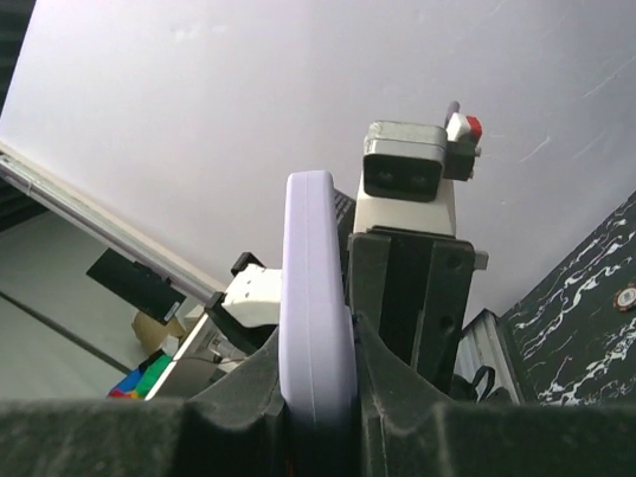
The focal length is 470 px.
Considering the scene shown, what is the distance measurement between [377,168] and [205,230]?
0.681 metres

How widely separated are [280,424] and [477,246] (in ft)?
2.581

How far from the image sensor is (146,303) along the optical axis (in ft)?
3.374

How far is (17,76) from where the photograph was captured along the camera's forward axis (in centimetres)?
84.0

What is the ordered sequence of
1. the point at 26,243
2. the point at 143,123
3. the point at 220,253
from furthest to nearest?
1. the point at 26,243
2. the point at 220,253
3. the point at 143,123

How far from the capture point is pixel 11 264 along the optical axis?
3220mm

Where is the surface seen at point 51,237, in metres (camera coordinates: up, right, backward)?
(0.007, -2.027, -3.567)

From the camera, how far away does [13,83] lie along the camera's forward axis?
0.846 m

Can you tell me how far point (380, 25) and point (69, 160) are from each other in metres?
0.609

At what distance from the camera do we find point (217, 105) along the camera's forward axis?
795mm

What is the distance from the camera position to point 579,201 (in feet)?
2.445

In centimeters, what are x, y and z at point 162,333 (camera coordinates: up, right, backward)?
(-65.0, -106.2, -317.7)

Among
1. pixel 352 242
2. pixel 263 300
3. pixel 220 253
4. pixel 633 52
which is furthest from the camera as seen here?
pixel 220 253

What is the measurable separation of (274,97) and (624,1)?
1.723ft

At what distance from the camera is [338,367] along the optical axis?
3.12 inches

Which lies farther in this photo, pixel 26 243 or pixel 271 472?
pixel 26 243

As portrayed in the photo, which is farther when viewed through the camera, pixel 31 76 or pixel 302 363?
pixel 31 76

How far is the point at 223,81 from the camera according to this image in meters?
0.779

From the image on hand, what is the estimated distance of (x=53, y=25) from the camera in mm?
796

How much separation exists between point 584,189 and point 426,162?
0.630 meters

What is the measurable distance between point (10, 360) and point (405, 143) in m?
3.162

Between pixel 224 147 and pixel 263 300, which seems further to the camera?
pixel 224 147

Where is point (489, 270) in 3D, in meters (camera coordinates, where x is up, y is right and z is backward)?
(-0.057, 0.305, -0.814)
